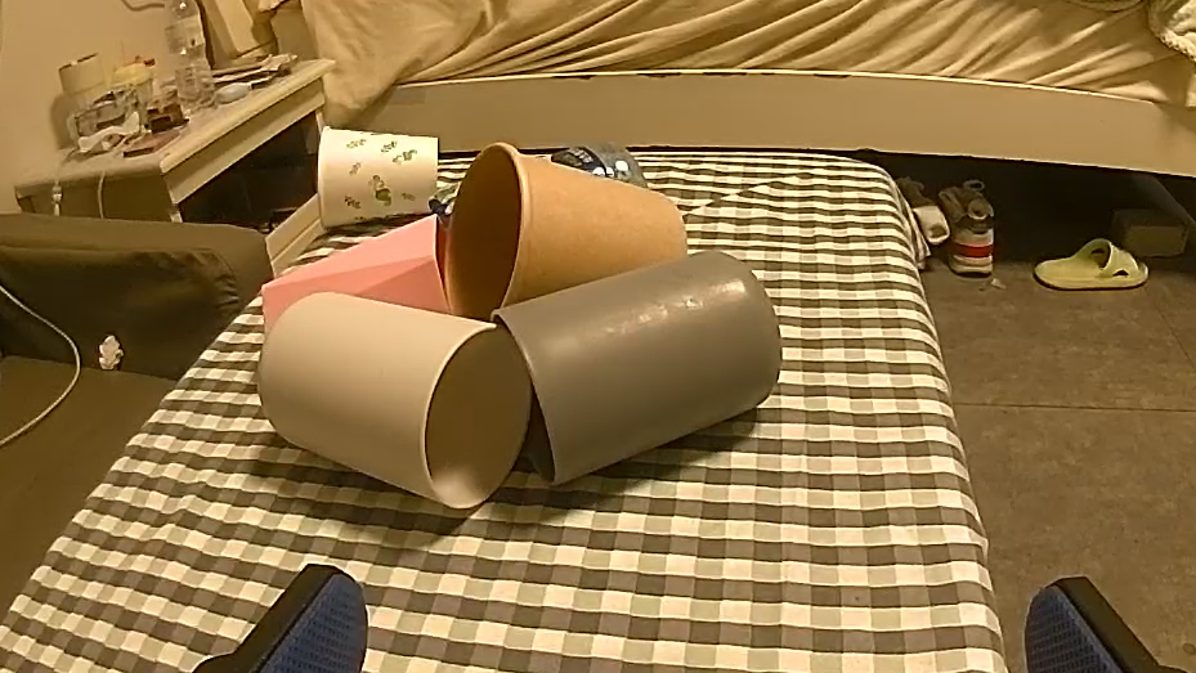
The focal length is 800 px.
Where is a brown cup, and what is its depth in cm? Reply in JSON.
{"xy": [532, 228], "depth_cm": 31.8}
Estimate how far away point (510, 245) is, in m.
0.367
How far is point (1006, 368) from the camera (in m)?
1.209
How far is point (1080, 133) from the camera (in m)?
1.233
